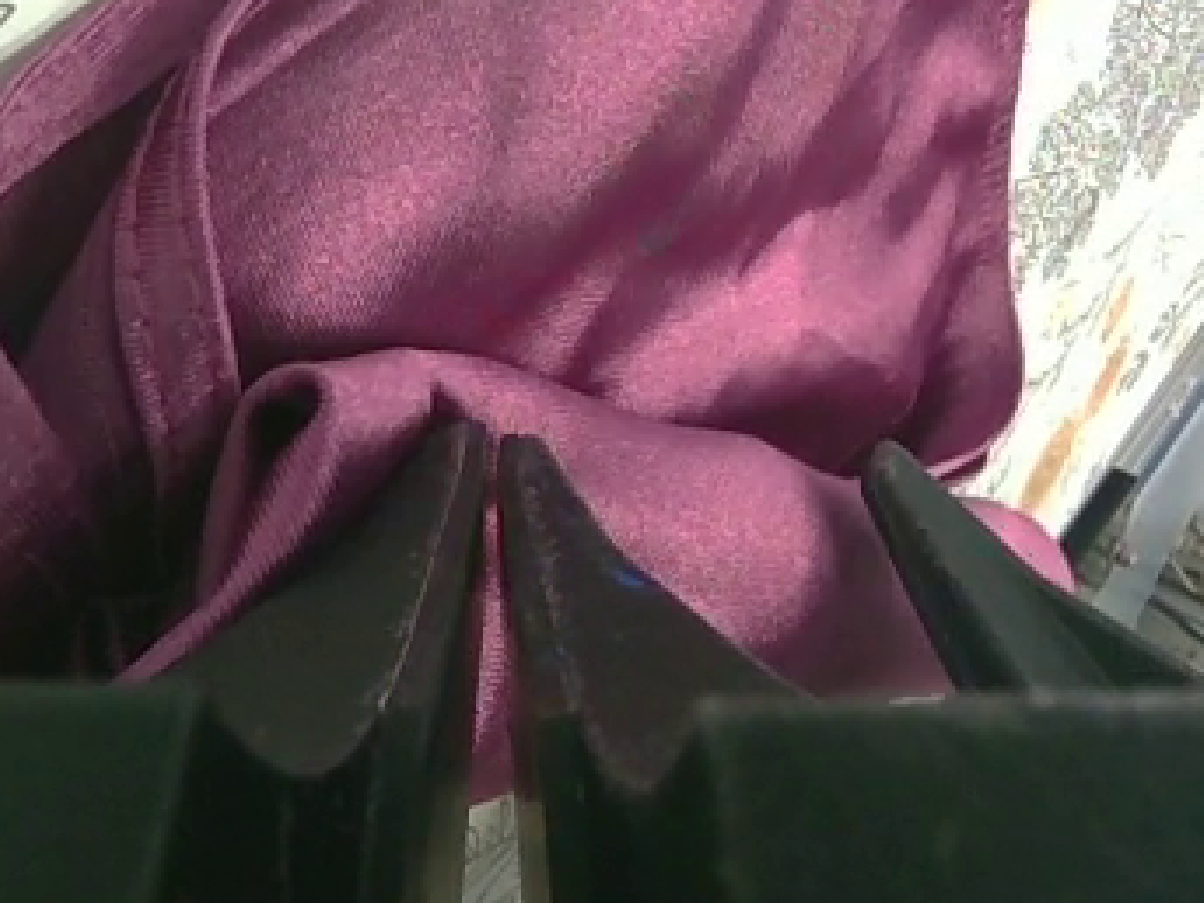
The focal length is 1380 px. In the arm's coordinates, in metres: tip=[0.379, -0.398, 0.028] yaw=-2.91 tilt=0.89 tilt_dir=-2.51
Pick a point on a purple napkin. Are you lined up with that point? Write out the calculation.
Purple napkin: pixel (575, 117)
Spot straight below the gripper: (485, 455)
Error right in the image ≈ 0.026 m
Error up in the image ≈ 0.028 m
Image right, in the arm's axes = (cos(yaw), sin(yaw)) = (cos(-2.91), sin(-2.91)) = (-0.973, -0.230)
Image up, in the arm's axes = (-sin(yaw), cos(yaw)) = (0.230, -0.973)
Move = error right × image right + error up × image up = 0.026 × (-0.973, -0.230) + 0.028 × (0.230, -0.973) = (-0.019, -0.033) m
New position = tip + move = (0.379, -0.398) + (-0.019, -0.033) = (0.360, -0.431) m
Distance to move = √((-0.019)² + (-0.033)²) = 0.038 m
Lined up (within 0.02 m)? 0.038 ≥ 0.02, so no
